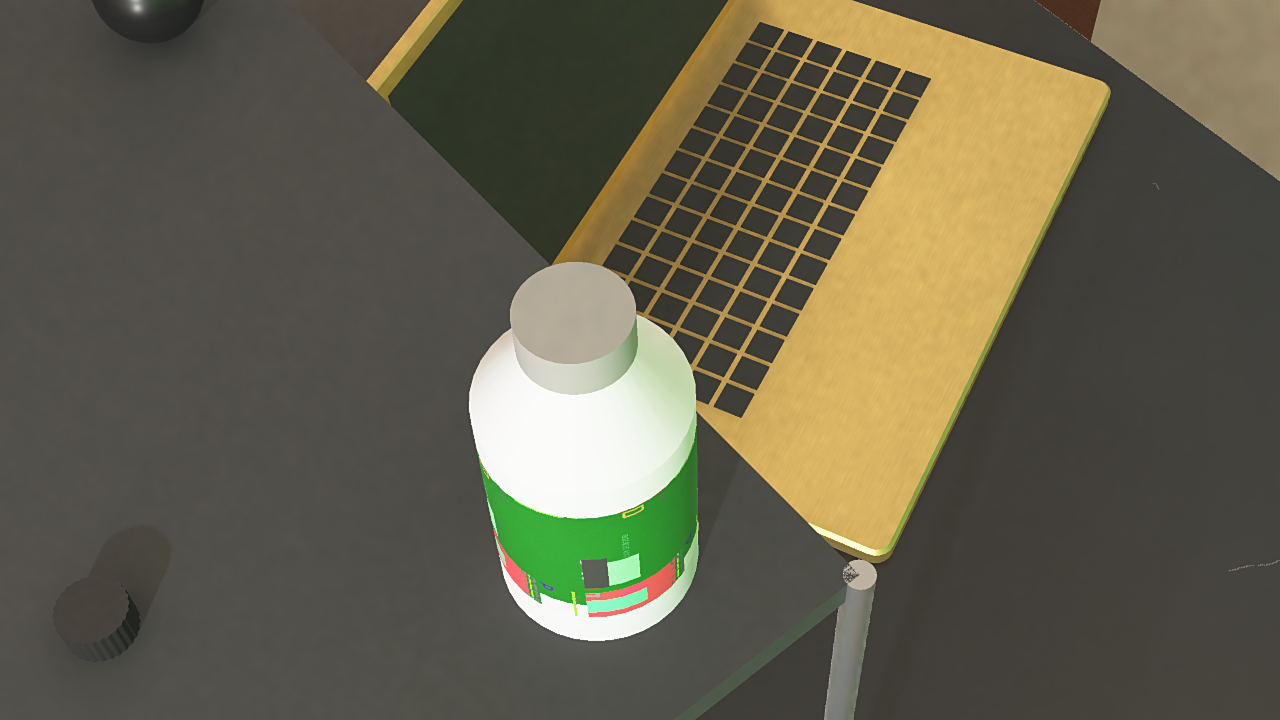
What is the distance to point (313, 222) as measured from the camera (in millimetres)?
587

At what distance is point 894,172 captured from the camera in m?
0.996

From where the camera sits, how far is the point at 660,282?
0.956 meters

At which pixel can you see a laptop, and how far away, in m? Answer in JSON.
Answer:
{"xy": [771, 205], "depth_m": 0.984}

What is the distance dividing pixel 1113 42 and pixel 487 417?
1.352m

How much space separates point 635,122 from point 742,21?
0.118 m

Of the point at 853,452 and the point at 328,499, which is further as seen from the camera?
the point at 853,452

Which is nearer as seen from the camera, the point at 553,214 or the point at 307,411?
the point at 307,411

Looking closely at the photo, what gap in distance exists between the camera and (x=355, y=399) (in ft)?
1.792

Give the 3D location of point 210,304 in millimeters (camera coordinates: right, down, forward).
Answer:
(-139, -18, 569)

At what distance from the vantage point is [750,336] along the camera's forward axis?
935mm

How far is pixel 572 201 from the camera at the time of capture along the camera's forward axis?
95.7 cm

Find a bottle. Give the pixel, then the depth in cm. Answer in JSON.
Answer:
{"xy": [588, 456], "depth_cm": 42.5}

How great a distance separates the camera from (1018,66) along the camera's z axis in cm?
103.9

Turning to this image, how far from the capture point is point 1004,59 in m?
1.043

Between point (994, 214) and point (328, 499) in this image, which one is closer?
point (328, 499)

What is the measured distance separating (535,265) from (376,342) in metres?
0.058

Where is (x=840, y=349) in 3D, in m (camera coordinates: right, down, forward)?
(0.106, -0.006, 0.928)

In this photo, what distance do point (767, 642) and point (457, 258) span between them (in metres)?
0.169
